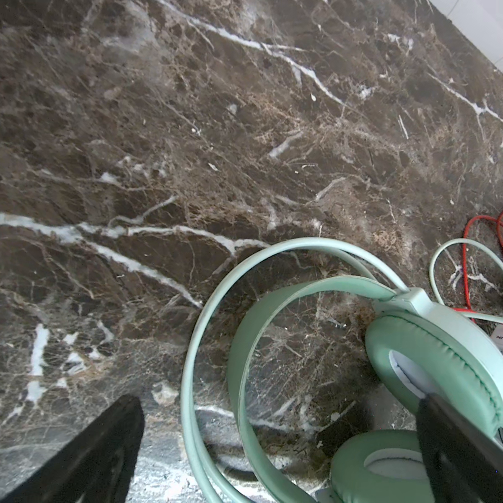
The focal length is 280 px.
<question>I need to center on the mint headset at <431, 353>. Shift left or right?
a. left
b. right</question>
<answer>b</answer>
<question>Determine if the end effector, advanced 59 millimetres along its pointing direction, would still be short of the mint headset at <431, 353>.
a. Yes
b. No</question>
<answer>a</answer>
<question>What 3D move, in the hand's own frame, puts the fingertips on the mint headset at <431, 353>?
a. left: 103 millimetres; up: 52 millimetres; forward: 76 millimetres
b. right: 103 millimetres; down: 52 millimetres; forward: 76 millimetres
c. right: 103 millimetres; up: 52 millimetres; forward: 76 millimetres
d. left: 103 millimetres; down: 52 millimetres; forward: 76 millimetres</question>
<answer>b</answer>
